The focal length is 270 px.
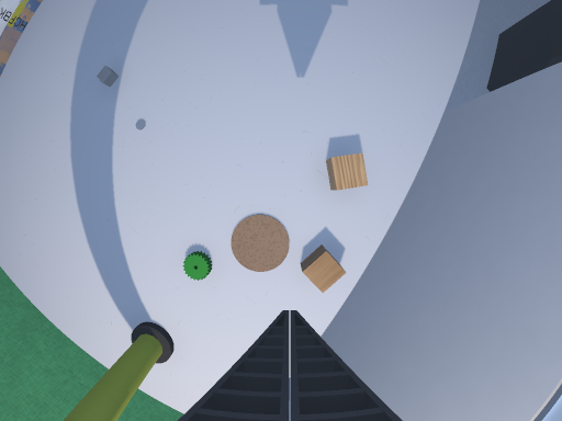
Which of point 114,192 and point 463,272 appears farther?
point 463,272

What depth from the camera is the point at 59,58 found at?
40.2 centimetres

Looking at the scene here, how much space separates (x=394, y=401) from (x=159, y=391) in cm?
58.2

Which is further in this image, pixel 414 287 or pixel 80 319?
pixel 414 287

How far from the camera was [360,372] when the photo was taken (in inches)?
29.78

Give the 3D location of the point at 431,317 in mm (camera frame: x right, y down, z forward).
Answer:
(411, 291, 610)

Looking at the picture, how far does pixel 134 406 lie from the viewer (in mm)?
448

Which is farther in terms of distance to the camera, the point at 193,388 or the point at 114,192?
the point at 193,388

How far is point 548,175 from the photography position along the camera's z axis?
0.401 metres

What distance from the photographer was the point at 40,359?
37.5 centimetres

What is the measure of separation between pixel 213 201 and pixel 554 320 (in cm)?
64.7

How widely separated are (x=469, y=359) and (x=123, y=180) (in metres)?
0.783

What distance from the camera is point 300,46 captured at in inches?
15.96

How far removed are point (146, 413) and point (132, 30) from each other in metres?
0.850

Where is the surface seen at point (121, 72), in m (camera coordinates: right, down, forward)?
(-0.310, -0.268, 0.409)

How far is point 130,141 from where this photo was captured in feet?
1.379

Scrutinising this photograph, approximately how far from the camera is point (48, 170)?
0.425m
